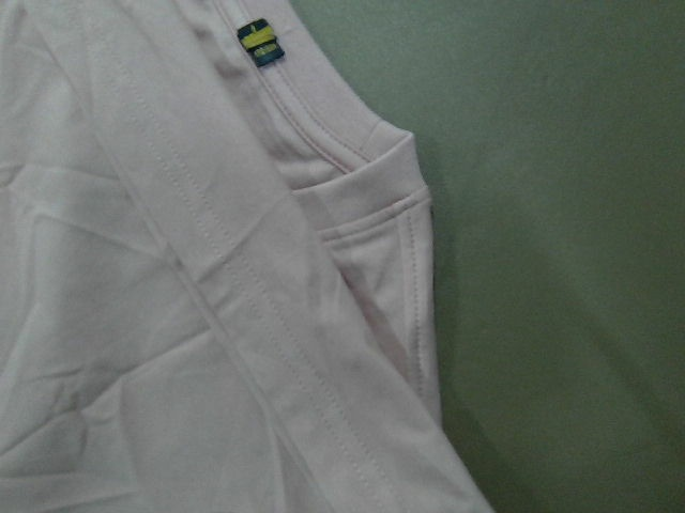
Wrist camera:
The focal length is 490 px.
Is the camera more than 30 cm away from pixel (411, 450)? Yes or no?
No
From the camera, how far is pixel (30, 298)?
18.8 cm
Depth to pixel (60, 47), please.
19.2 cm
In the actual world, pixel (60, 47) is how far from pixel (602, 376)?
23.5 cm
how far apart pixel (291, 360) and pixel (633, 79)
15.6 cm
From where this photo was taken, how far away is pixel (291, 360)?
17.6 cm
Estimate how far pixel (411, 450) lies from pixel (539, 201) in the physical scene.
9.8 cm
